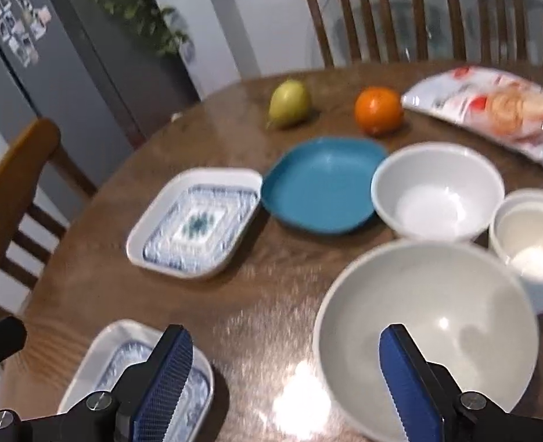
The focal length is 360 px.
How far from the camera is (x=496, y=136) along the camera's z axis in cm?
33.3

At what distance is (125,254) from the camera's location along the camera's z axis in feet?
1.376

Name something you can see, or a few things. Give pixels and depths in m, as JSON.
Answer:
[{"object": "blue dish", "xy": [323, 184], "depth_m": 0.387}, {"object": "medium white bowl", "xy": [437, 191], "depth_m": 0.322}, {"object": "small white bowl", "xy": [542, 241], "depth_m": 0.233}, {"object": "large white bowl", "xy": [427, 339], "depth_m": 0.232}]

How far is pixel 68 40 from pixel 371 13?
998mm

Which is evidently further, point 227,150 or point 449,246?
point 227,150

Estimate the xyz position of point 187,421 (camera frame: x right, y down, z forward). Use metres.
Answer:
(-0.069, 0.158, 0.249)

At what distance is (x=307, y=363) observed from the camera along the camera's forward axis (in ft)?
0.849

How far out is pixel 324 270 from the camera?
1.036 feet

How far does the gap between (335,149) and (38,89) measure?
1274mm

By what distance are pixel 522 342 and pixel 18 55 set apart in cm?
152.8

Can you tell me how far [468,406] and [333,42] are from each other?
1.393 metres

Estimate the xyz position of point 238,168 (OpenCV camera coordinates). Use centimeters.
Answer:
(-4.2, -6.8, 46.2)

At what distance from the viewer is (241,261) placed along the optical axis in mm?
353

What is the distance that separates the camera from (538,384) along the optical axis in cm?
18.4

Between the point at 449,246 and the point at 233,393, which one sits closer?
the point at 449,246

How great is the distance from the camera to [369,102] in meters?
0.399

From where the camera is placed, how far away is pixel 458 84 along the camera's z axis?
16.78 inches
